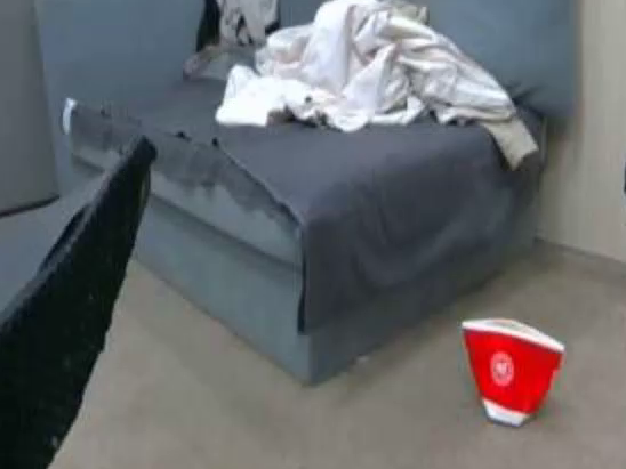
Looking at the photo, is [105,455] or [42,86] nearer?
[105,455]

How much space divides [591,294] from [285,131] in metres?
0.685

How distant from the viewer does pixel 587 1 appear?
1.181 m

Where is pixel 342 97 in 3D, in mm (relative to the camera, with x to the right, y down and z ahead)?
(62, -221, 1191)

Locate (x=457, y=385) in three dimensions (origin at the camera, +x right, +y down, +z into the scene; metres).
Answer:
(0.240, 0.188, 0.933)

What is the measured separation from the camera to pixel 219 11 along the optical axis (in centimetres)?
194.9

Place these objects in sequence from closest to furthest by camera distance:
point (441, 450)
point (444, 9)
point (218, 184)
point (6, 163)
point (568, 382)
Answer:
point (441, 450) < point (568, 382) < point (218, 184) < point (444, 9) < point (6, 163)

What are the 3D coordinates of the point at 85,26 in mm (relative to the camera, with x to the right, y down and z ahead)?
(-713, -489, 1760)

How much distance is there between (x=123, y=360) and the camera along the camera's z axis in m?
1.087

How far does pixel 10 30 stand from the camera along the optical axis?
5.844ft

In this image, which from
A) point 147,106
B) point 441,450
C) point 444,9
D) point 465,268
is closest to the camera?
point 441,450

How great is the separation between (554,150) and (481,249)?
0.336 m

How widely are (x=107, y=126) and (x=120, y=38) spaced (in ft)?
1.696

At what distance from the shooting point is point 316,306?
0.864 meters

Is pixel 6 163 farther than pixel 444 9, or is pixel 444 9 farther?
pixel 6 163

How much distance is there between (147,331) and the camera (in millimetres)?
1173

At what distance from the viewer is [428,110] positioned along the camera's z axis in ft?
3.811

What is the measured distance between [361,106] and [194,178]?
1.188 feet

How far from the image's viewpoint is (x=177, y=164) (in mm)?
1131

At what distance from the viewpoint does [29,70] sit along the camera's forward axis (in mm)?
1839

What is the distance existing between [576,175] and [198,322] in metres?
0.896

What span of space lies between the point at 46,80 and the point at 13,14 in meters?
0.188
